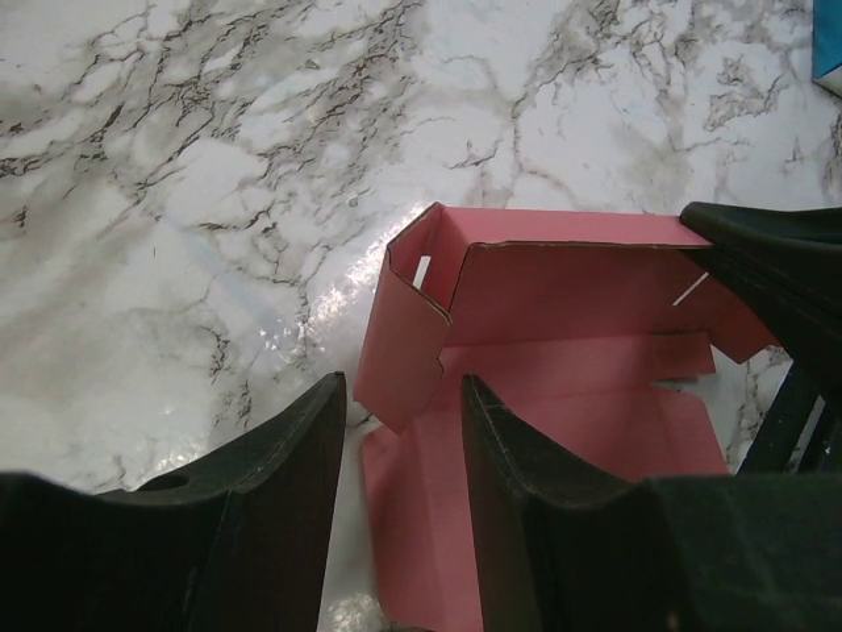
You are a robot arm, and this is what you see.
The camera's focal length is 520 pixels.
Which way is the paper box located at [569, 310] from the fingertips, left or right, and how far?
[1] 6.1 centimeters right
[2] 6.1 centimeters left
1
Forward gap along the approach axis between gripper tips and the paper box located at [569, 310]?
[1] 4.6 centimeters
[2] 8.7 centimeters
1
